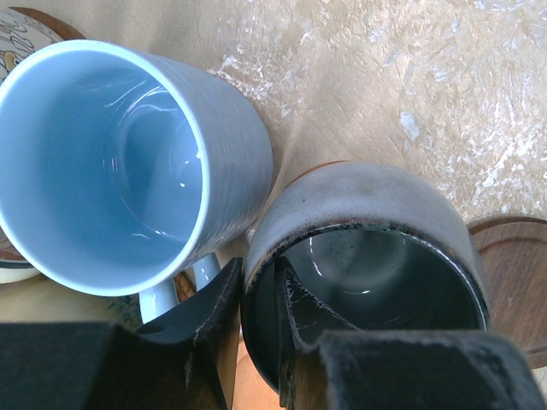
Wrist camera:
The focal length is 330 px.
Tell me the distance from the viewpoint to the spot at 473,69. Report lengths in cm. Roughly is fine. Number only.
17

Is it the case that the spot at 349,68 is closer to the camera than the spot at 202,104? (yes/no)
No

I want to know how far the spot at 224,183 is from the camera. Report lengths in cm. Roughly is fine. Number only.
12

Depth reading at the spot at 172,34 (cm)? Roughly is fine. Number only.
20

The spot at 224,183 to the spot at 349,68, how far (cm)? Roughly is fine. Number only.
11

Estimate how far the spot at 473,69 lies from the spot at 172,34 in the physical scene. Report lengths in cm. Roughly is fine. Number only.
17

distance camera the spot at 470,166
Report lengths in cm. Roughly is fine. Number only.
18

